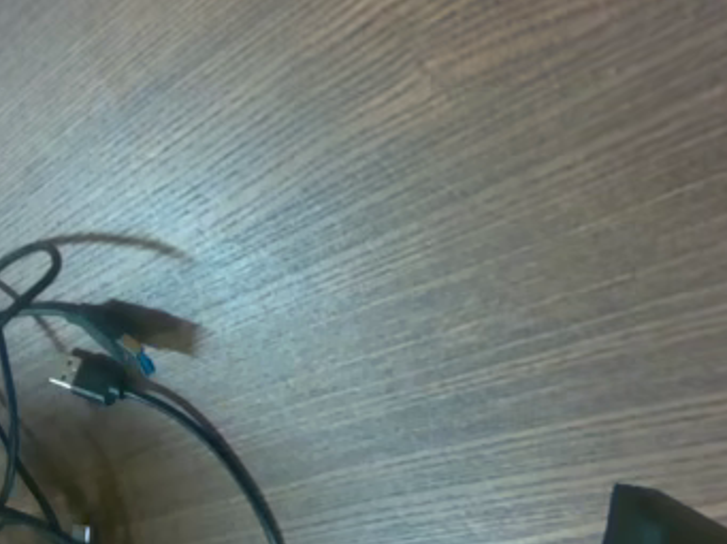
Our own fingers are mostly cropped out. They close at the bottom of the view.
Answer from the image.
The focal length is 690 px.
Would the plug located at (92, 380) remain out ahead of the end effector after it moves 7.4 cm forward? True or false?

true

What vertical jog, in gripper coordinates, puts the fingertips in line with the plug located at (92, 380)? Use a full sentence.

The gripper's vertical error to the plug located at (92, 380), expressed in its own frame, is 7.7 cm down.

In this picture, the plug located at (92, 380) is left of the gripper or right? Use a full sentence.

Aligning the TCP with the plug located at (92, 380) requires a shift to the left.

